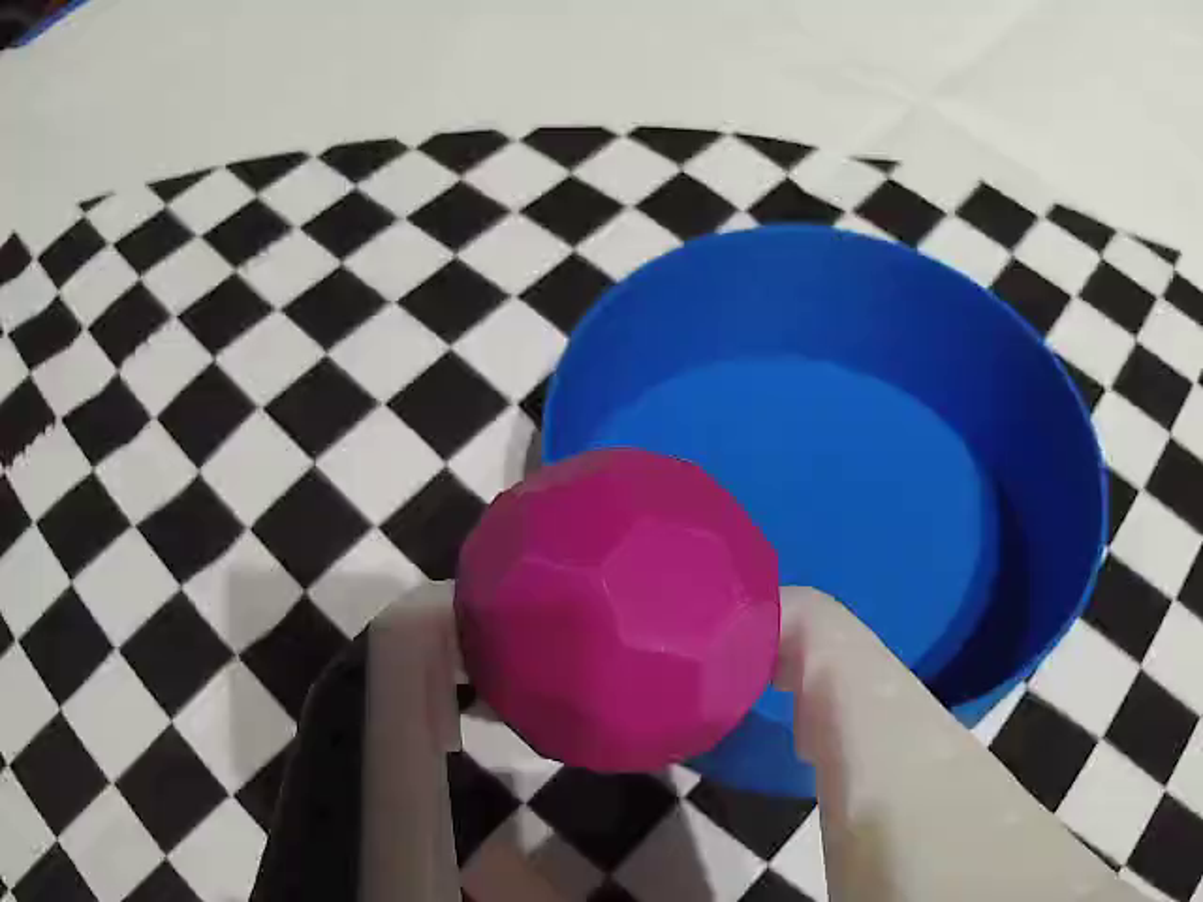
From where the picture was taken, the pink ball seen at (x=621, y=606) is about 10 cm away.
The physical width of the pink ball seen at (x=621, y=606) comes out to 4 cm.
